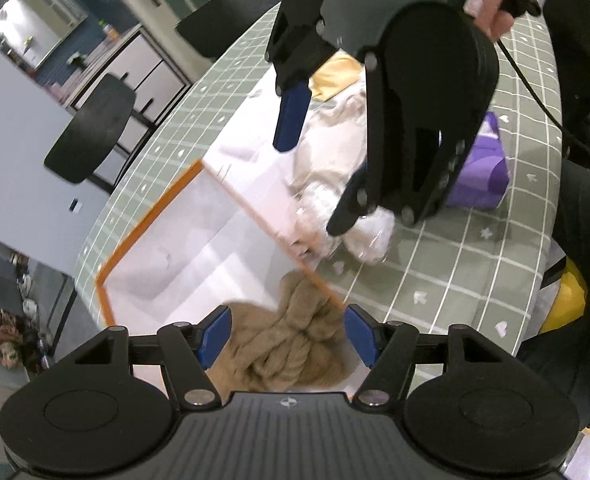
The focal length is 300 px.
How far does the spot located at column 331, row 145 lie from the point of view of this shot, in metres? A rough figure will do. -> 0.4
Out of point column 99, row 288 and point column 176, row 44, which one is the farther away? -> point column 176, row 44
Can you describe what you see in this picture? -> A table with a green and white checked cover holds an orange-rimmed white bin with a knotted brown cloth in it, next to a purple package and some clear and pale wrapped items, with a second black gripper reaching in from above and a dark chair and white drawers in the background.
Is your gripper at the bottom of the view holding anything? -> No, its blue-tipped fingers are open and not gripping anything.
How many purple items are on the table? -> One
